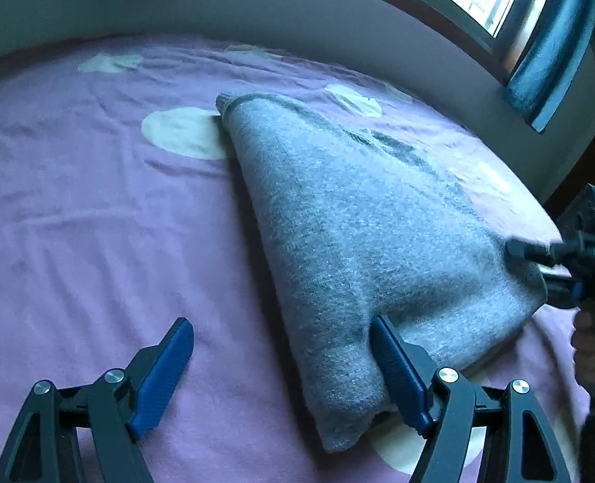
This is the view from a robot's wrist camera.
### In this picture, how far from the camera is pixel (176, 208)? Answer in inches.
About 6.1 in

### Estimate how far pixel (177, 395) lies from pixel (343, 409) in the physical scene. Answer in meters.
About 0.068 m

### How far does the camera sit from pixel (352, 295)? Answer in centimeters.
About 10.9 cm

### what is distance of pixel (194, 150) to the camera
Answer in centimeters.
About 19.8 cm

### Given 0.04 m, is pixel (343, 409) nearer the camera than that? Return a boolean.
False

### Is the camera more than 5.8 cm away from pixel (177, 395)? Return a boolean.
True

